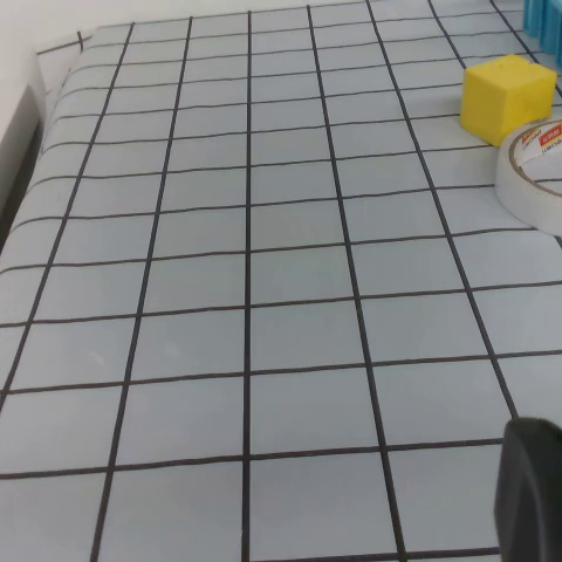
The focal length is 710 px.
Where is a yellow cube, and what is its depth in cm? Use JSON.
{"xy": [507, 90], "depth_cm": 38.9}
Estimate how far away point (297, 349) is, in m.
0.300
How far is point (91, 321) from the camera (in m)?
0.323
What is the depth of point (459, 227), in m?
0.358
